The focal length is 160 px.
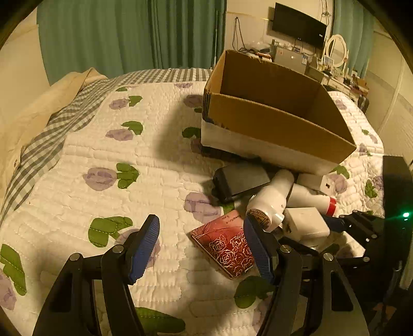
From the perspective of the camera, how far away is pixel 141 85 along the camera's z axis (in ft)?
1.088

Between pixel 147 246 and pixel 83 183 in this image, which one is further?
pixel 83 183

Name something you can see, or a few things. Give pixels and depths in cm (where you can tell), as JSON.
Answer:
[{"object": "checked sheet", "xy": [52, 129]}, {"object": "open cardboard box", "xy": [271, 121], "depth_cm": 15.2}, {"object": "white massage gun", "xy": [271, 199], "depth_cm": 16.9}, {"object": "red rose-patterned case", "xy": [227, 245], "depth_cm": 14.2}, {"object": "black case", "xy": [240, 181], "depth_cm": 18.5}, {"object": "white charger block", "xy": [304, 222], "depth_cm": 14.9}]

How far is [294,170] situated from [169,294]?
227 mm

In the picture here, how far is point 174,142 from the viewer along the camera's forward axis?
0.790ft

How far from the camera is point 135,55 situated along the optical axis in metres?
1.214

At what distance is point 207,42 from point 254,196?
214.4 cm

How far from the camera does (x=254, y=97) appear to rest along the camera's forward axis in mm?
306

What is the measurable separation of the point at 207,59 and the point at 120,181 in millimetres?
2145

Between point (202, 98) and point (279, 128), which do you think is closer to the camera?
point (279, 128)

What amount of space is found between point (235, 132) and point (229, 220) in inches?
3.99

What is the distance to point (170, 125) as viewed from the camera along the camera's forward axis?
0.261 meters

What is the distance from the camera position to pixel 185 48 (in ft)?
5.030

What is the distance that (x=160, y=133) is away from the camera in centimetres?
24.7

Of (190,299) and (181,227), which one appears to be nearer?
(190,299)

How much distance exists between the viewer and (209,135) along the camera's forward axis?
19.3 cm

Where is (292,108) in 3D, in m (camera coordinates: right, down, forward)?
(0.213, -0.159, 0.298)

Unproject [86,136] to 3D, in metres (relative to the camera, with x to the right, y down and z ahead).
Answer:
(-0.183, -0.065, 0.200)
